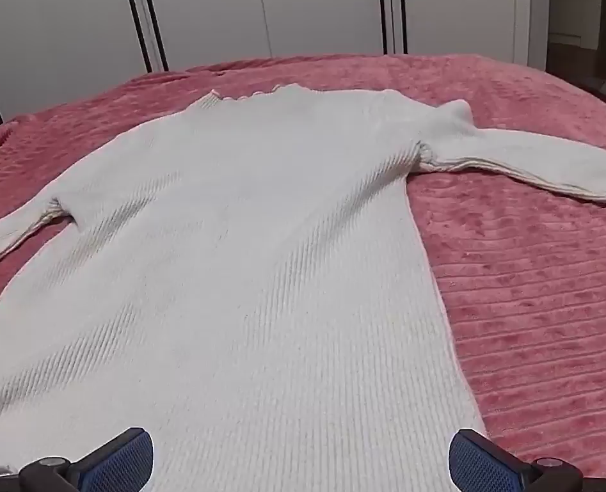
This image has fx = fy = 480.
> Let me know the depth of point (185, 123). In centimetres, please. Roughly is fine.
58
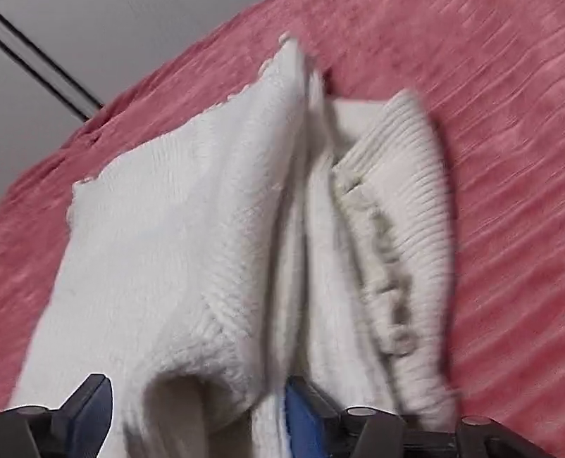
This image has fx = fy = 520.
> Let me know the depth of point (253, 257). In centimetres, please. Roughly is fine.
16
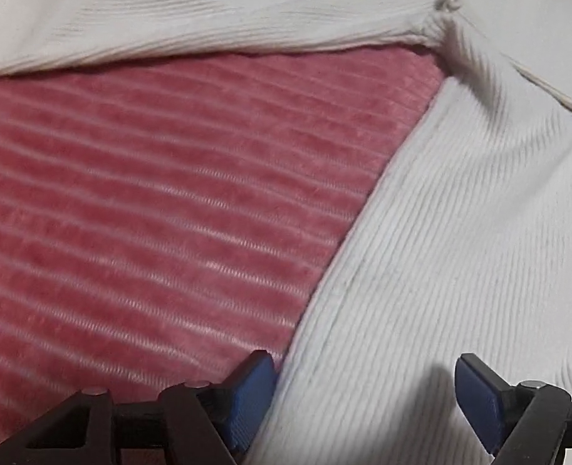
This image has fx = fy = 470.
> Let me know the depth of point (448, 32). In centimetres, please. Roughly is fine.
24
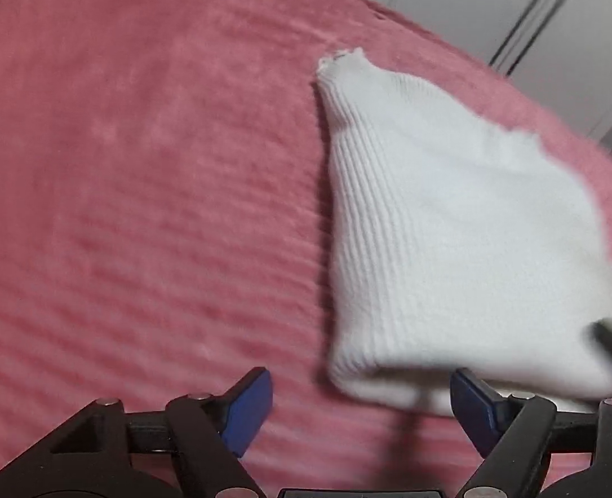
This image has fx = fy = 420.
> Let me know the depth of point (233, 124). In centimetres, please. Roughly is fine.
27
